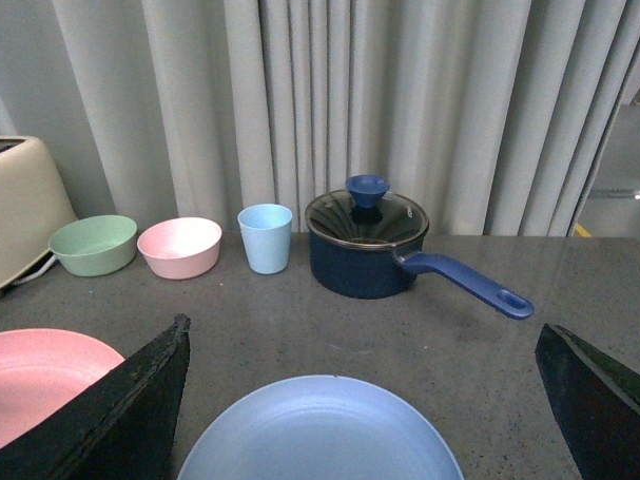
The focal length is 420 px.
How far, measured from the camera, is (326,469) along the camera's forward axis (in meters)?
0.348

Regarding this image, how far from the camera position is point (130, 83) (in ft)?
2.022

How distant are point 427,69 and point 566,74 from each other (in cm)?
19.6

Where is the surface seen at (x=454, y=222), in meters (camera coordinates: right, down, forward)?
(0.233, -0.031, 0.722)

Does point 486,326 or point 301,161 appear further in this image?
point 301,161

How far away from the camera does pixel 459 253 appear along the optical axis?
672mm

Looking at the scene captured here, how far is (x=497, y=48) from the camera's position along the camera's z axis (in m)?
0.554

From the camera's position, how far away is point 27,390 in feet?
1.324

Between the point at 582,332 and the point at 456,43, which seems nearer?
the point at 582,332

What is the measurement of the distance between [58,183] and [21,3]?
24.1cm

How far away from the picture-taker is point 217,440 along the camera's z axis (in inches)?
13.94

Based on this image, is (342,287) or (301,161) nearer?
(342,287)

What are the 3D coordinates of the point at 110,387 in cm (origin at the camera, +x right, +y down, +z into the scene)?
(-3.8, 2.6, 7.5)

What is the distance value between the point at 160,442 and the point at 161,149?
66.1 centimetres

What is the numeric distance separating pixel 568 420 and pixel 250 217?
1.825 feet

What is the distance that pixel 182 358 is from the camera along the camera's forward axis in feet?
0.313

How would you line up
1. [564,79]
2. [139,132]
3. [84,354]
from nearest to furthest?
[84,354], [564,79], [139,132]

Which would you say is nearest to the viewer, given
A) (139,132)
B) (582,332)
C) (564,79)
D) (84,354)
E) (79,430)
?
(79,430)

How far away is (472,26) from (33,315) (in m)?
0.698

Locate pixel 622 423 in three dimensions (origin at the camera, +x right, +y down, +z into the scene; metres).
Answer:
(0.054, 0.033, 0.073)

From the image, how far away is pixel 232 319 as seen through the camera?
20.72 inches

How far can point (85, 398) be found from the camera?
7.3 centimetres

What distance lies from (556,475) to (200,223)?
0.546 m
